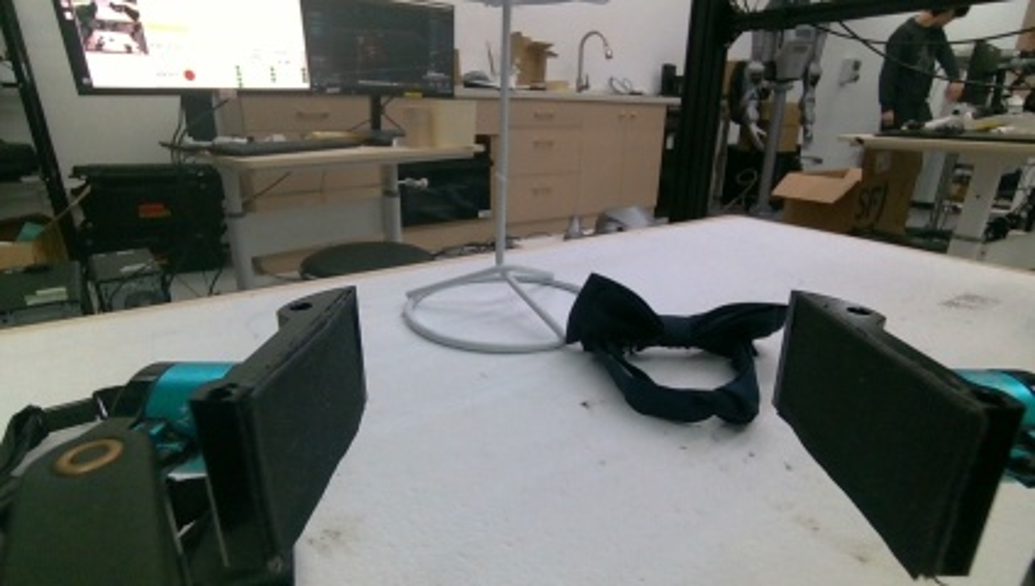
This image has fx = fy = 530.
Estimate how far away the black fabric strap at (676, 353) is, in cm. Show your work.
Real span ≈ 9.9 cm
Edge pixels: (568, 336), (753, 366)
Span in pixels = √((753 - 568)² + (366 - 336)²) = 187 px
Distance = focal length × real span / span in pixels = 530 × 9.9 / 187 = 28.1 cm
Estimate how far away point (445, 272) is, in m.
0.45
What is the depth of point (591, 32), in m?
3.30
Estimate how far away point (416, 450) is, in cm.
21.8
